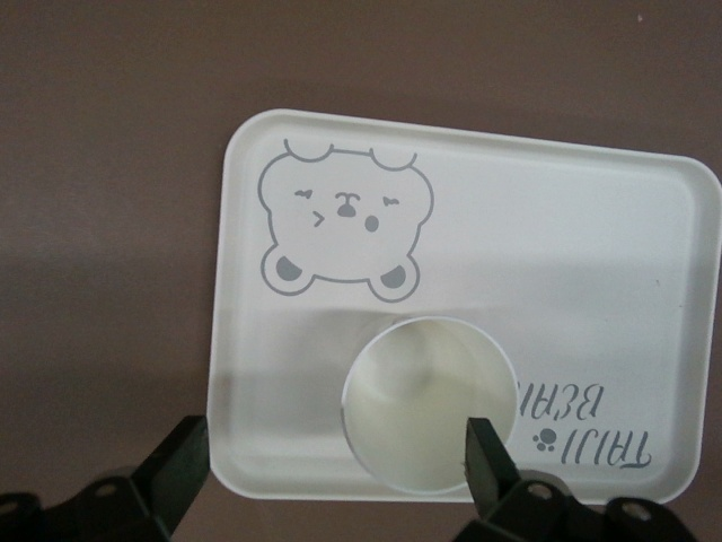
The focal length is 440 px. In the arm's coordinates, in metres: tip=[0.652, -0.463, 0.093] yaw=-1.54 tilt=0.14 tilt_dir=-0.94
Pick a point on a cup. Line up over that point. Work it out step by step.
Cup: at (426, 407)
Where the gripper would land: (329, 379)
Error right in the image ≈ 0.057 m
Error up in the image ≈ -0.018 m
Image right, in the arm's axes = (cos(yaw), sin(yaw)) = (cos(-1.54), sin(-1.54)) = (0.031, -1.000)
Image up, in the arm's axes = (-sin(yaw), cos(yaw)) = (1.000, 0.031)
Move = error right × image right + error up × image up = 0.057 × (0.031, -1.000) + (-0.018) × (1.000, 0.031) = (-0.016, -0.058) m
New position = tip + move = (0.652, -0.463) + (-0.016, -0.058) = (0.636, -0.521) m
Length of the move = √((-0.016)² + (-0.058)²) = 0.060 m
Lined up before the move (within 0.02 m)? 0.060 ≥ 0.02, so no
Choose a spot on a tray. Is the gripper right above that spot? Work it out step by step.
Tray: at (542, 250)
Where the gripper would land: (329, 379)
Error right in the image ≈ 0.134 m
Error up in the image ≈ 0.075 m
Image right, in the arm's axes = (cos(yaw), sin(yaw)) = (cos(-1.54), sin(-1.54)) = (0.031, -1.000)
Image up, in the arm's axes = (-sin(yaw), cos(yaw)) = (1.000, 0.031)
Move = error right × image right + error up × image up = 0.134 × (0.031, -1.000) + 0.075 × (1.000, 0.031) = (0.079, -0.132) m
New position = tip + move = (0.652, -0.463) + (0.079, -0.132) = (0.731, -0.595) m
Length of the move = √(0.079² + (-0.132)²) = 0.154 m
Lined up (within 0.02 m)? 0.154 ≥ 0.02, so no
